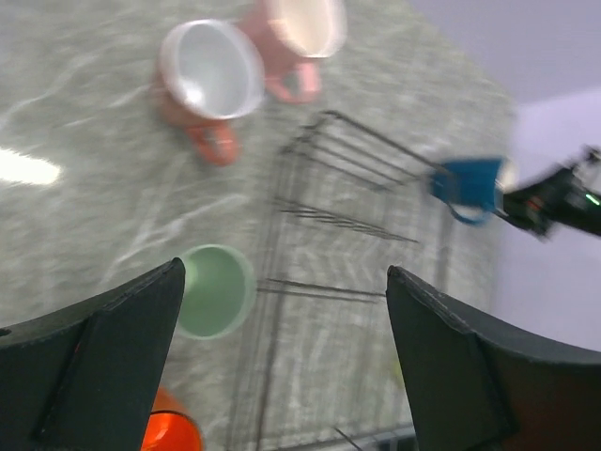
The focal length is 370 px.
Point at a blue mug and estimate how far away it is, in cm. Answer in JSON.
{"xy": [476, 183], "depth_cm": 55.2}
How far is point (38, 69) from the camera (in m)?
0.316
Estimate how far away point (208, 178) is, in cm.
41.1
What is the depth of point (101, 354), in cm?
8.9
